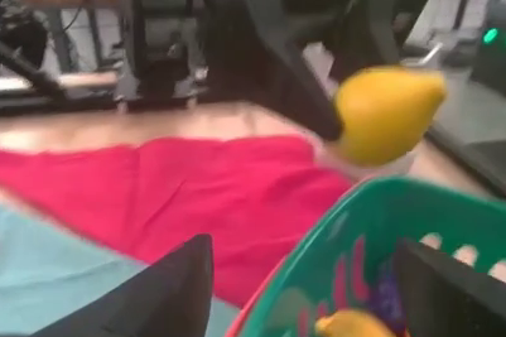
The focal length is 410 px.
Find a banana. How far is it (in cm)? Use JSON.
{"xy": [356, 335], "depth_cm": 26.3}
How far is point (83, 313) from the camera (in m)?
0.067
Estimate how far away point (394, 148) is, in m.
0.186
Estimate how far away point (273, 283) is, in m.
0.210
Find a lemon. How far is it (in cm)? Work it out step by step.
Position in the image: (389, 97)
Edge pixels: (385, 162), (392, 65)
Span in pixels = √((392 − 385)² + (162 − 65)²) = 97 px
Real span ≈ 4.3 cm
Distance = focal length × real span ÷ span in pixels = 410 × 4.3 ÷ 97 = 18.2 cm
